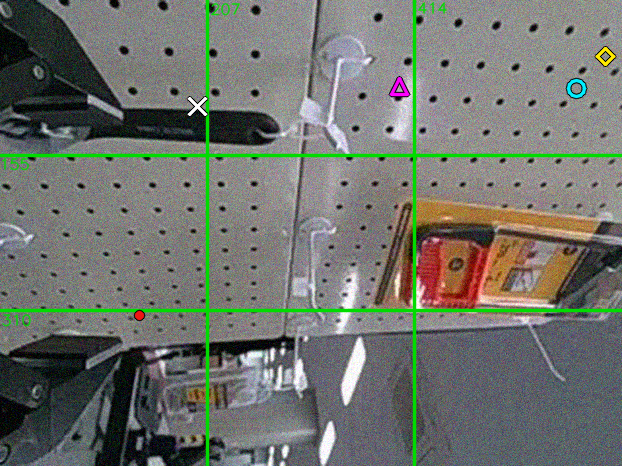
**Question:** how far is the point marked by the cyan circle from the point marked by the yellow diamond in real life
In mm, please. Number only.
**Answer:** 28

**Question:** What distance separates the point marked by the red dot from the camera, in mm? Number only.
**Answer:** 490

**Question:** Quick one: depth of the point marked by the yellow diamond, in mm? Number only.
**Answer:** 326

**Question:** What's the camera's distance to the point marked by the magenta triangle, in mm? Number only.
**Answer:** 323

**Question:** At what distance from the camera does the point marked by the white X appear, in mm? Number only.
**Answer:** 311

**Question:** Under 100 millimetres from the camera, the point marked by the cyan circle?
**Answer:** no

